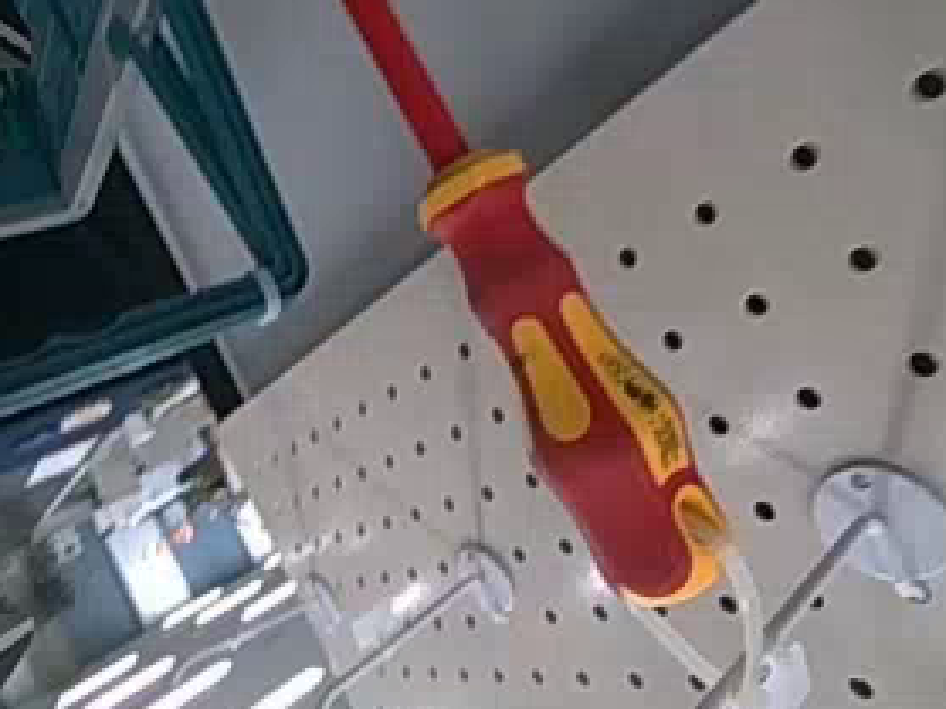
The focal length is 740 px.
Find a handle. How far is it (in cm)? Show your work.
Position in the image: (605, 415)
Edges: (468, 156), (690, 599)
Span in the image = sqrt((690 - 468)^2 + (599 - 156)^2) = 496 px
Actual span ≈ 9.7 cm
Depth = focal length * actual span / span in the image = 740 * 9.7 / 496 = 14.5 cm
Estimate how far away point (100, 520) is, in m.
5.331
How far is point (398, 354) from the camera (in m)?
0.330
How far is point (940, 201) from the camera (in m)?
0.163
